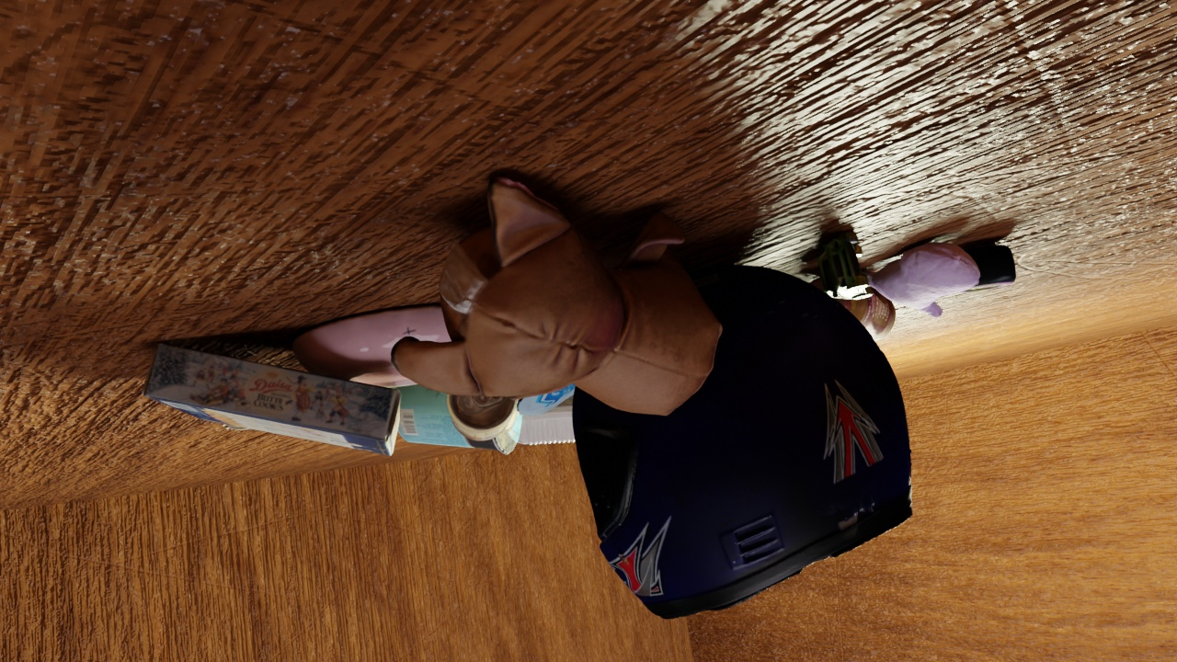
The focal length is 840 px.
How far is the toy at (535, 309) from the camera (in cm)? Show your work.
Edges: (447, 257), (700, 387)
Real span: about 16.4 cm
Apparent span = sqrt((700 - 447)^2 + (387 - 257)^2) = 284 px
Distance = focal length * real span / apparent span = 840 * 16.4 / 284 = 48.5 cm
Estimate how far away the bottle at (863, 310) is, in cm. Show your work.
Edges: (814, 279), (881, 340)
Real span: about 8.6 cm
Apparent span = sqrt((881 - 814)^2 + (340 - 279)^2) = 91 px
Distance = focal length * real span / apparent span = 840 * 8.6 / 91 = 79.4 cm
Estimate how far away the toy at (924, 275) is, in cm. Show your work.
Edges: (892, 303), (969, 255)
Real span: about 7.9 cm
Apparent span = sqrt((969 - 892)^2 + (303 - 255)^2) = 91 px
Distance = focal length * real span / apparent span = 840 * 7.9 / 91 = 72.9 cm
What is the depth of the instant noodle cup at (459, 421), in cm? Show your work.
Edges: (399, 412), (521, 426)
Real span: about 13.6 cm
Apparent span = sqrt((521 - 399)^2 + (426 - 412)^2) = 123 px
Distance = focal length * real span / apparent span = 840 * 13.6 / 123 = 92.9 cm
